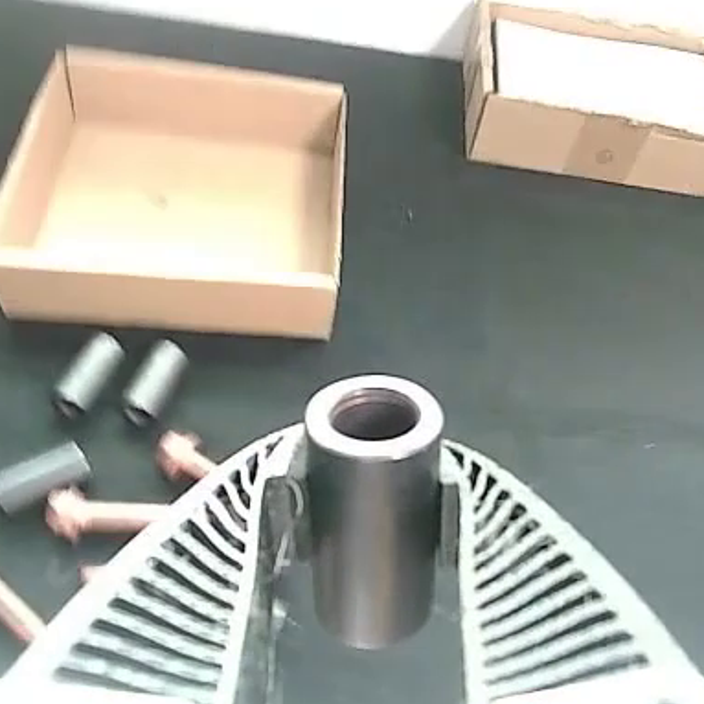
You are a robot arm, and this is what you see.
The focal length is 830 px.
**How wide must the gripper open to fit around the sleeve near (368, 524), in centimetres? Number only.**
2.0

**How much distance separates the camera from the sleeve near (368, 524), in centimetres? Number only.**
11.9

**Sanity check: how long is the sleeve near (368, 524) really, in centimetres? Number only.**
4.4

